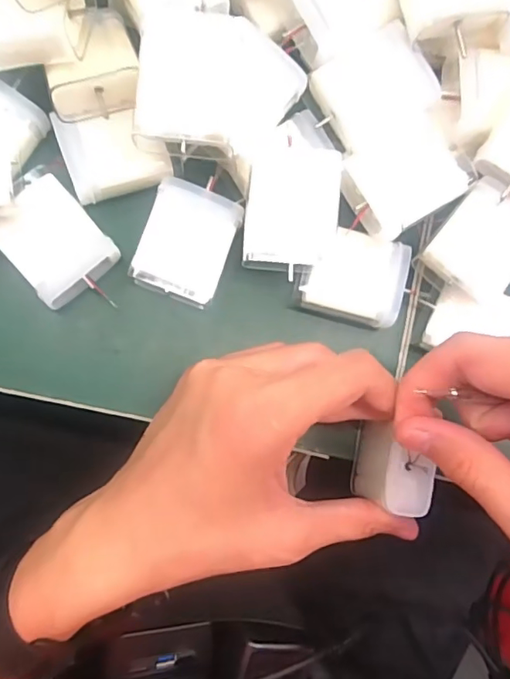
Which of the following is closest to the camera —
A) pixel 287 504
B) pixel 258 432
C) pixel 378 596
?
pixel 258 432

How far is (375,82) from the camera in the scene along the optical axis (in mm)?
258

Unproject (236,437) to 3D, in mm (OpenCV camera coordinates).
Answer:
(-7, 36, 193)

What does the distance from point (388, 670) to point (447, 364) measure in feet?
1.048

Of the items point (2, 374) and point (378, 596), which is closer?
point (2, 374)

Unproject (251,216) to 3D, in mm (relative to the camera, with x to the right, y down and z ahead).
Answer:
(-2, -54, 244)

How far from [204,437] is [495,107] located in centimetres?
19.8

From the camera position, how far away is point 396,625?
0.406 meters

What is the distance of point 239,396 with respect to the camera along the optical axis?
198 millimetres

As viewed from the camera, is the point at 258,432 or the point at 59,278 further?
the point at 59,278

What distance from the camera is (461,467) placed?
0.192m

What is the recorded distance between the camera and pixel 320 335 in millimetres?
275

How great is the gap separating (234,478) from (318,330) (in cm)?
10.5

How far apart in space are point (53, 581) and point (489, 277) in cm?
24.1

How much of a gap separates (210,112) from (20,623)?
235 mm

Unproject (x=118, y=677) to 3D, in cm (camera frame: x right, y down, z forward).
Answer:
(-8.7, 21.7, 32.1)

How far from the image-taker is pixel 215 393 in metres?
0.205

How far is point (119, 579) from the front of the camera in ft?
0.682

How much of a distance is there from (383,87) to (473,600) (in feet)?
1.338

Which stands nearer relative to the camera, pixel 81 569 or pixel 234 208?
pixel 81 569

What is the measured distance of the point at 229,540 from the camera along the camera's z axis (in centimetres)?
20.5

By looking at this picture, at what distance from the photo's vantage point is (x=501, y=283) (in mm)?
262

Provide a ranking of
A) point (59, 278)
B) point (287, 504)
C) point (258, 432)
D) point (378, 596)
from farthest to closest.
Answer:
point (378, 596)
point (59, 278)
point (287, 504)
point (258, 432)
